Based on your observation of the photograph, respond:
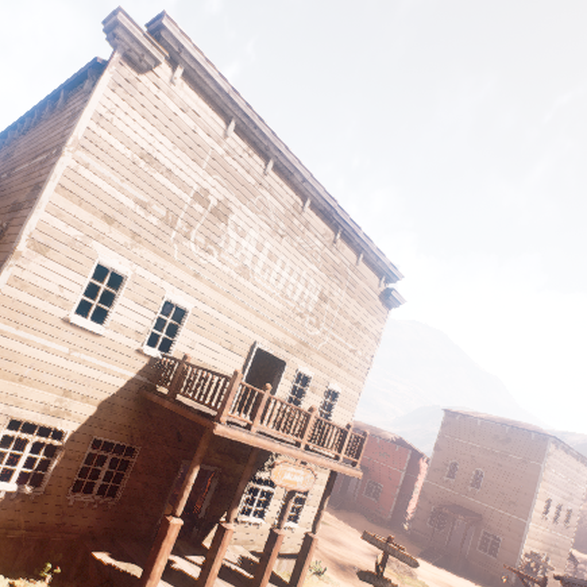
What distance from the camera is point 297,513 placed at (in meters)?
15.9

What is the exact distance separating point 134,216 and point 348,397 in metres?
11.3

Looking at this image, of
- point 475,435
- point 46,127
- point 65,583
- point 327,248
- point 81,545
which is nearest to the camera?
point 65,583

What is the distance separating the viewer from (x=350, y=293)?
17040 mm

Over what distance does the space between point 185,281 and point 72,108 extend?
486cm

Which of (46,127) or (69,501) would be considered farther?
(46,127)

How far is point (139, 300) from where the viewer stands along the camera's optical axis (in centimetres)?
1042

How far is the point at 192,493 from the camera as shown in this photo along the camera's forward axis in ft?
49.4

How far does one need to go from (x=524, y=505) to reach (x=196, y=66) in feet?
110

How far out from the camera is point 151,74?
1034 cm

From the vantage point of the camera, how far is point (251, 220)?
13.0 m

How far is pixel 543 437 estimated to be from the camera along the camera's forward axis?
3187 cm

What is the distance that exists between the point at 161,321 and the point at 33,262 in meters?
16.0

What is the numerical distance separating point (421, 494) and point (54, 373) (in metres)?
34.4

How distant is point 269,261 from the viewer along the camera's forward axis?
44.9 ft

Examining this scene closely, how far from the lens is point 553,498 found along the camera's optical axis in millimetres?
32076

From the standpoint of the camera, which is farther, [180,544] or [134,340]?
[180,544]

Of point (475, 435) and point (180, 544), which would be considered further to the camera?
point (475, 435)

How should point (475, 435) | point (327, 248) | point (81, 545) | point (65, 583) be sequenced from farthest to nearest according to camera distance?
point (475, 435) → point (327, 248) → point (81, 545) → point (65, 583)

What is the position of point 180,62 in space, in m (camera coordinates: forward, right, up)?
(10.78, -2.81, 5.58)

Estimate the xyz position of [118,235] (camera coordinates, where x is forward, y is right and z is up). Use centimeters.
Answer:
(990, -415, 135)

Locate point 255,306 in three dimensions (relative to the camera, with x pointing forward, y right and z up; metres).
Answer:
(13.37, -1.22, -0.45)

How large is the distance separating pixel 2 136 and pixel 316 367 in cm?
1426
